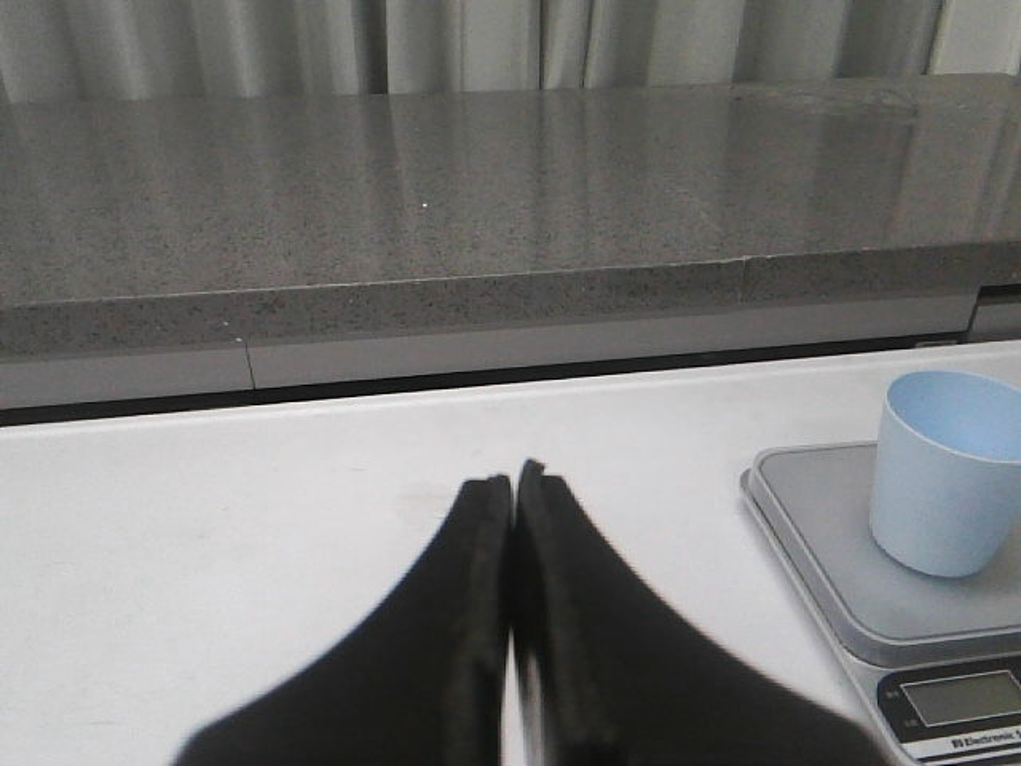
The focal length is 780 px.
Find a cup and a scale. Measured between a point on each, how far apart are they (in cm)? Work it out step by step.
Cup: at (945, 509), depth ≈ 36.5 cm
Scale: at (927, 647), depth ≈ 35.8 cm
Difference across the image ≈ 6.2 cm
Depth difference = 36.5 - 35.8 = 0.7 cm
Total distance = √(difference across the image² + depth difference²) = √(6.2² + 0.7²) = 6.2 cm
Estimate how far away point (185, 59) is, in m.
1.065
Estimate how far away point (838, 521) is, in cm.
42.5
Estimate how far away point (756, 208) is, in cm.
67.6
